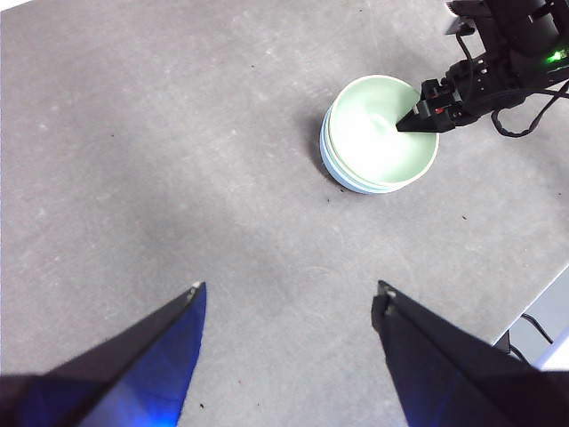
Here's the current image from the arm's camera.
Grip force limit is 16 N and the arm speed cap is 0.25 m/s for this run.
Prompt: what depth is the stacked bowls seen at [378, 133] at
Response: around 54.0 centimetres

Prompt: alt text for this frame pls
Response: Robot gripper at nested bowls on grey surface

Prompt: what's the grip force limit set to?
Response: 16 N

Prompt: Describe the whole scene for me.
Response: A wrist camera looks down at a mostly bare, scuffed grey surface with a pale green bowl nested in a bluish one. A black robotic gripper reaches in from the upper right and touches the bowls' rim. Two dark, blurry gripper fingers show at the bottom edge, with a blue glow on the left one.

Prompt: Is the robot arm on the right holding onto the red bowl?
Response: The bowl there isn't red, it's pale green.

